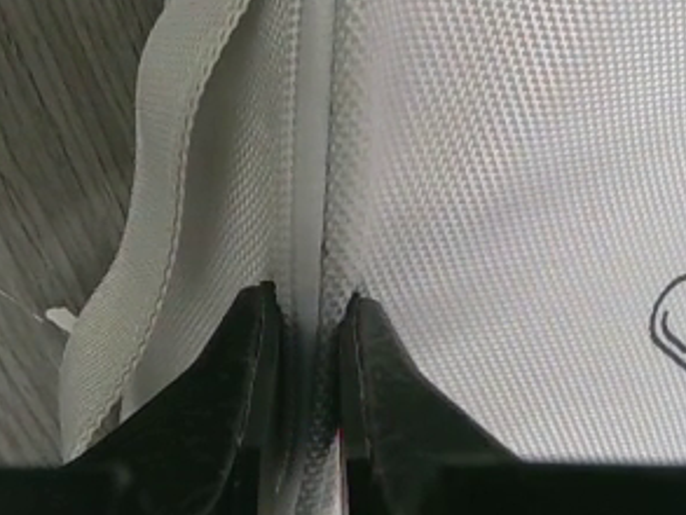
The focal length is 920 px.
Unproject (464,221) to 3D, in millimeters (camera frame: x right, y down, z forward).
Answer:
(19, -6, 147)

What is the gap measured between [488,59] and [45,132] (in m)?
0.105

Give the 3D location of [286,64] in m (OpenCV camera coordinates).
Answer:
(-0.007, -0.026, 0.120)

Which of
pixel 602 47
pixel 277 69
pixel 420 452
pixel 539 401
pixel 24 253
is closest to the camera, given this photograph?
pixel 420 452

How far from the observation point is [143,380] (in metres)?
0.163

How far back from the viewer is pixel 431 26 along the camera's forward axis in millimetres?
128

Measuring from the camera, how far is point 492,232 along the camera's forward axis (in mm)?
150

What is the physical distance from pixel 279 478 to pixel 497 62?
2.71 inches

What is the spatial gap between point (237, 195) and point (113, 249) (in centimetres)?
8.7

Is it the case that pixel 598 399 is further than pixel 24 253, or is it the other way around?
pixel 24 253

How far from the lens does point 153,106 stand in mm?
148

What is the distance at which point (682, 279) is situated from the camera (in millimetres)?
175

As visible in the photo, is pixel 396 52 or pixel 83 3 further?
pixel 83 3

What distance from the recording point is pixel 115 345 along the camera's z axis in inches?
6.71

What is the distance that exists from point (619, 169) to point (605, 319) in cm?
3.0

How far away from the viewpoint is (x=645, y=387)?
0.600 ft

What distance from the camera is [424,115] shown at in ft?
0.442

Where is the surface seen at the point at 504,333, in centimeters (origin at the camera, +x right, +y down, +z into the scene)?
(2.8, 1.3, 16.1)

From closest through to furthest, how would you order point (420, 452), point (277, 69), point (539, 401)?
point (420, 452), point (277, 69), point (539, 401)

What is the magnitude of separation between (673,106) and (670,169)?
0.040 feet

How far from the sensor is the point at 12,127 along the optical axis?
7.55 inches

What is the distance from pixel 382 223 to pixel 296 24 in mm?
36

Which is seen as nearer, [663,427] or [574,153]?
[574,153]
